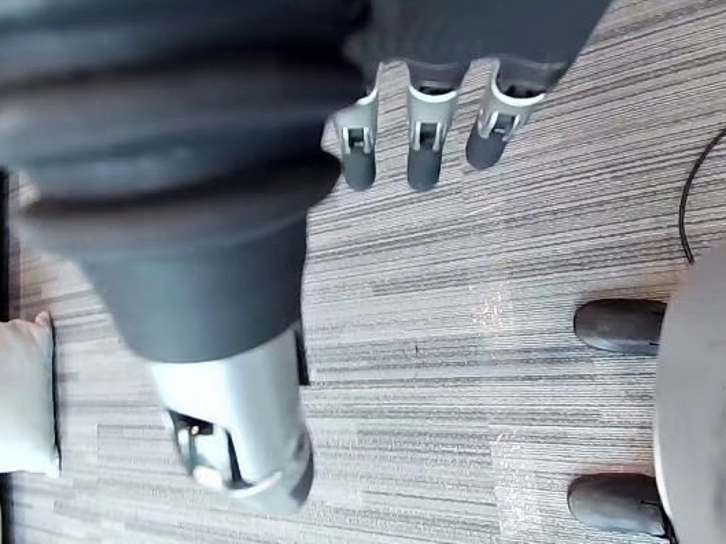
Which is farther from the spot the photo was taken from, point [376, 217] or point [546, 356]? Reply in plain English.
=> Point [376, 217] is further.
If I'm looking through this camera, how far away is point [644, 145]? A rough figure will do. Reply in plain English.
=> Roughly 52 centimeters from the viewpoint.
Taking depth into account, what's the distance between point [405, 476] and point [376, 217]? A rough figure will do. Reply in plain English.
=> Roughly 42 centimeters.
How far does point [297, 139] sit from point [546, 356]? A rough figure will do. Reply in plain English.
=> approx 58 centimeters
